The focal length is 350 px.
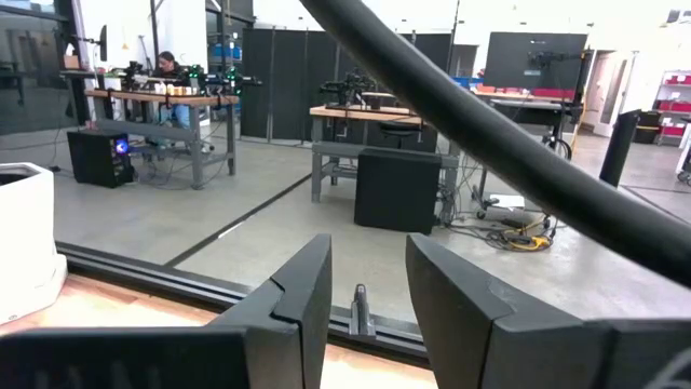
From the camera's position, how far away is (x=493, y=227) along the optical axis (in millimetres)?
2704

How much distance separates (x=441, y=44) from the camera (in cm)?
373.3

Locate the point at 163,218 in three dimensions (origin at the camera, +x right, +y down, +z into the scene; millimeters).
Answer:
(-1319, 198, 2571)

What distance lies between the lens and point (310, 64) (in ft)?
14.77

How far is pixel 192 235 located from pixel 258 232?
0.43 meters

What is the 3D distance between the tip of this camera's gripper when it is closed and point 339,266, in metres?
1.99

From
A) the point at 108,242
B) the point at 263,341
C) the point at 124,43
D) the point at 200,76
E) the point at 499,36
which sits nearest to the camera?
the point at 263,341

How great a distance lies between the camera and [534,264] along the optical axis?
2225mm

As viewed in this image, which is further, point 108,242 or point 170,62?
point 170,62

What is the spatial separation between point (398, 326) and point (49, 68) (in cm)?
571.5

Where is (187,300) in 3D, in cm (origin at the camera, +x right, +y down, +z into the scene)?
(-18.5, 13.0, 41.6)

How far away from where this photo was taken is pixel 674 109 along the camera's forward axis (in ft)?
15.10

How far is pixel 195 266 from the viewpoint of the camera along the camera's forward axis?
1980 mm

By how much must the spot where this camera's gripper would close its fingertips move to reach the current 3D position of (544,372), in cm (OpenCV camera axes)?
(1.8, 0.7, -6.1)

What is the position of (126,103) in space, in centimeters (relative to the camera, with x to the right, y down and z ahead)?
(-214.9, -88.0, 346.5)

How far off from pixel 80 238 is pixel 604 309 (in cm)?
307.9

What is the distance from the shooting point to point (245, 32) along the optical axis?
457.4 centimetres

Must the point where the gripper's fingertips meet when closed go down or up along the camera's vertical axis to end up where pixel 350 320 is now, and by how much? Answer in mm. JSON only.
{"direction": "down", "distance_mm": 120}

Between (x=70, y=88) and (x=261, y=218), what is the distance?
136.27 inches

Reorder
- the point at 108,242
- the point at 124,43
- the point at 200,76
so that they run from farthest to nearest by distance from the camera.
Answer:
the point at 124,43, the point at 200,76, the point at 108,242

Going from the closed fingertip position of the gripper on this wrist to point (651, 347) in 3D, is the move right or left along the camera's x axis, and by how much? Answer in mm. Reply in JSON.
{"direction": "right", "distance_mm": 21}

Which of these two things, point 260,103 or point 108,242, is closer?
point 108,242

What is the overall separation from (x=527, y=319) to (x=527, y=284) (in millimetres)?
2247

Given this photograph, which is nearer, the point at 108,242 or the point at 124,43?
the point at 108,242

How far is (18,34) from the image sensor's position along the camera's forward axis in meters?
4.03

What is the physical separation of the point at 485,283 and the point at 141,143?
4021 mm

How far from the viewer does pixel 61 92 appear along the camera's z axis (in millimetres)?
4503
